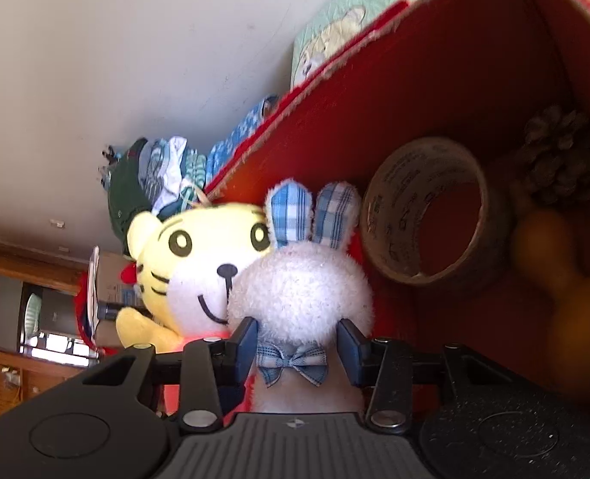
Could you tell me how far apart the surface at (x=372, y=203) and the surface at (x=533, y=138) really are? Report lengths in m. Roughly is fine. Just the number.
0.10
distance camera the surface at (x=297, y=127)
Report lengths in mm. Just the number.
163
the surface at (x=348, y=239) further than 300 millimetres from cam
No
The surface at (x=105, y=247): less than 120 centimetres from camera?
No
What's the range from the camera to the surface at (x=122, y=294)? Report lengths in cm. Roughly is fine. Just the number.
104
